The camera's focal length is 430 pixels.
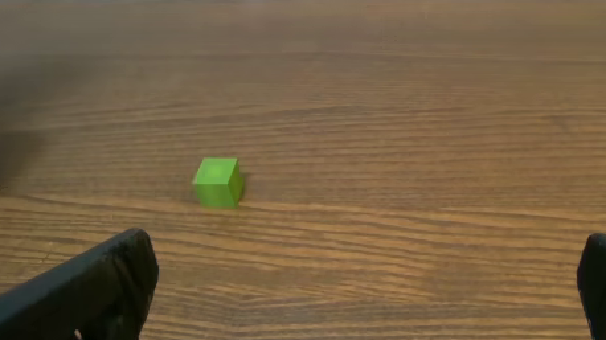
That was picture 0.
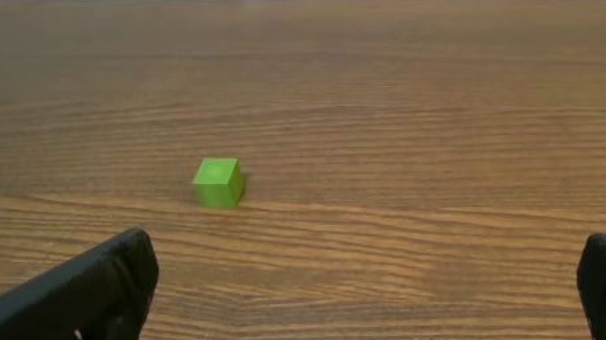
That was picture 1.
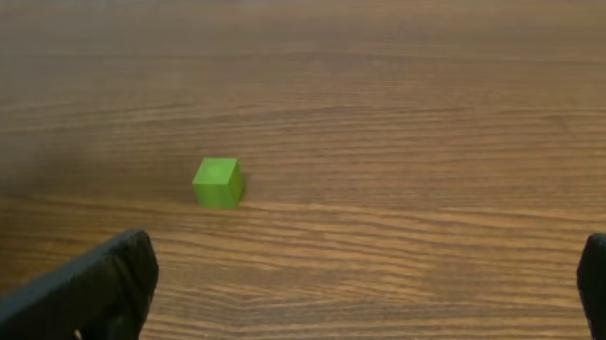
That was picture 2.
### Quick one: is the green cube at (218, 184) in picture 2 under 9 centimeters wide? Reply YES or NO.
YES

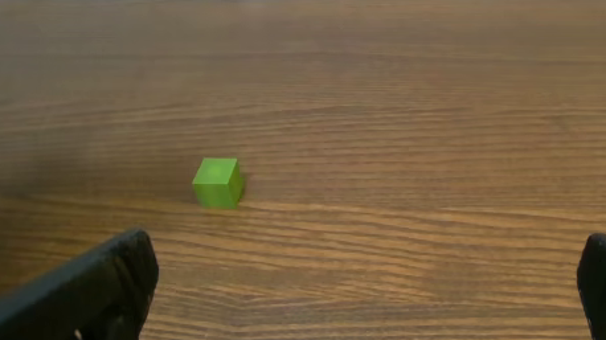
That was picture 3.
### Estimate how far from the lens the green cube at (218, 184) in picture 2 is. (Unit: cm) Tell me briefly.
The depth is 31.4 centimeters.

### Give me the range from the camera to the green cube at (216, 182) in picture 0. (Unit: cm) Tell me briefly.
Roughly 31.5 centimeters from the viewpoint.

